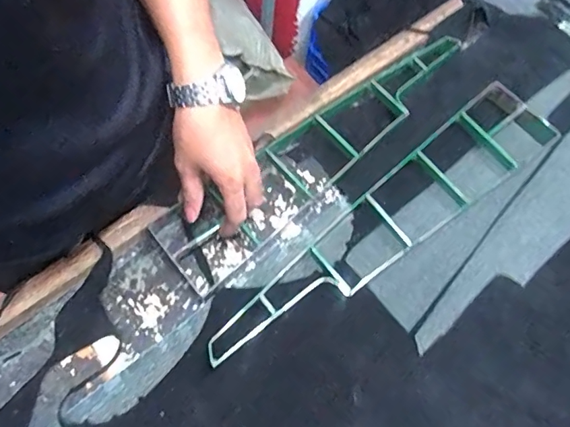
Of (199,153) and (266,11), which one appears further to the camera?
(266,11)

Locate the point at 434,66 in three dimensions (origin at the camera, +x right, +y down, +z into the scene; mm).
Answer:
(208, -204, 647)

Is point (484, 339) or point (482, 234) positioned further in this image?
point (482, 234)

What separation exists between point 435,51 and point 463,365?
0.420 m

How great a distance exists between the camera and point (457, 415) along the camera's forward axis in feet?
1.477

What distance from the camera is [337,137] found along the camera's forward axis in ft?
1.874

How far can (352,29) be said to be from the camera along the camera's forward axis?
5.411 ft

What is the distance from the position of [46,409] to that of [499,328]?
1.538 feet

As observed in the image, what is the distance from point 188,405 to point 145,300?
0.125m

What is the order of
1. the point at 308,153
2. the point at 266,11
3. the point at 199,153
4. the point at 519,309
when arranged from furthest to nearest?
the point at 266,11 > the point at 308,153 > the point at 519,309 > the point at 199,153

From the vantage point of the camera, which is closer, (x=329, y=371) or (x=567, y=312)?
(x=329, y=371)

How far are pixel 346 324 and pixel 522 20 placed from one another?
0.567m

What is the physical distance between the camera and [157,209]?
0.527 m

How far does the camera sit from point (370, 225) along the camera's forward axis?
0.539 m

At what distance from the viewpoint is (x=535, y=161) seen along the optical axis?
0.571 metres

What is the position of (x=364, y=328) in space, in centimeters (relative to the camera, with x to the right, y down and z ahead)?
(8.2, 12.0, 48.5)

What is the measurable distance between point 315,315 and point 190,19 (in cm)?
30.7

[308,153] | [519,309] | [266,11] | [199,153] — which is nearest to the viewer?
[199,153]

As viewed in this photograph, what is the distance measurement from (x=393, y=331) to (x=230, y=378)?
0.571 feet

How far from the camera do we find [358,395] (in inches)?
17.79

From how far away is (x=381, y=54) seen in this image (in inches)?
25.19

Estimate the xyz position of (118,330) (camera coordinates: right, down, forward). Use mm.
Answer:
(-175, 122, 488)

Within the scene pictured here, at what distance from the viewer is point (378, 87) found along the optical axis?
60.4cm
